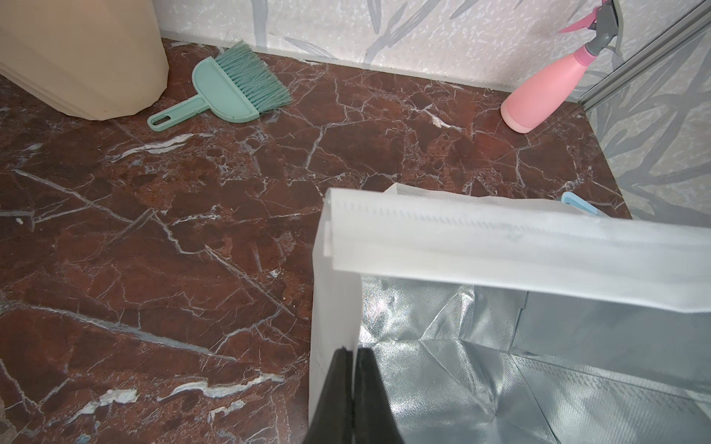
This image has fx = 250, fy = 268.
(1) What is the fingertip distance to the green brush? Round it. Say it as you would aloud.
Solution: Forty-two centimetres
